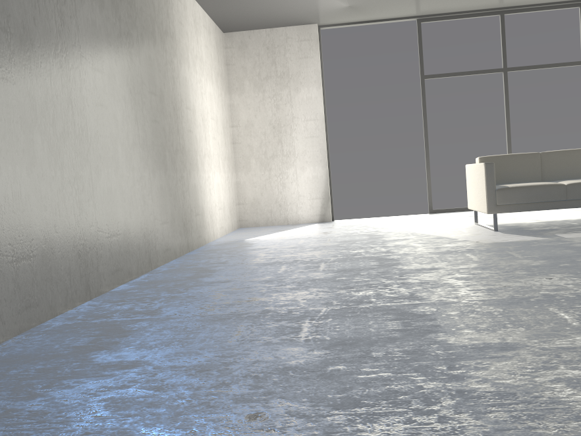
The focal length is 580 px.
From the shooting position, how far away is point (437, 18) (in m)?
7.32

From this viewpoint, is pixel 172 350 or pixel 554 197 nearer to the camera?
pixel 172 350

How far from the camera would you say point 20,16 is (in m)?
2.67

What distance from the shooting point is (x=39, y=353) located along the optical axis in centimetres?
217

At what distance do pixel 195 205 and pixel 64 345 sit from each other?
10.8 feet

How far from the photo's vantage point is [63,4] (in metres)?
3.10

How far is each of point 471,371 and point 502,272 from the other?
1.58 metres

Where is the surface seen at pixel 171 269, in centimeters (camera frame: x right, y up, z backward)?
(-84, -37, -415)

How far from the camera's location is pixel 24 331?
99.7 inches

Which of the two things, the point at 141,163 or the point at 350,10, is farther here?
the point at 350,10

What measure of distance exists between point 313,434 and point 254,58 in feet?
21.8

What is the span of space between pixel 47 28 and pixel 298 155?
4718 mm

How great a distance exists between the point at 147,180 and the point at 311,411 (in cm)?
308

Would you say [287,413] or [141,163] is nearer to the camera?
[287,413]

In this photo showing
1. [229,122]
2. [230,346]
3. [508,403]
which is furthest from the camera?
[229,122]

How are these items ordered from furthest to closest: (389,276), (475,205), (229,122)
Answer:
(229,122), (475,205), (389,276)

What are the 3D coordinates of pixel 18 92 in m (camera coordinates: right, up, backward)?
(-1.21, 0.56, -2.62)

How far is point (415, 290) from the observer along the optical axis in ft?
9.05

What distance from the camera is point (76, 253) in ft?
10.0

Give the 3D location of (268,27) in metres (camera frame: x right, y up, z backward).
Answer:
(-0.28, 2.39, -7.34)

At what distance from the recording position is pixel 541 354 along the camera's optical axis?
67.4 inches

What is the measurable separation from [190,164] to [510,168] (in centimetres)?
300

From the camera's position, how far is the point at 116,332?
7.84 ft
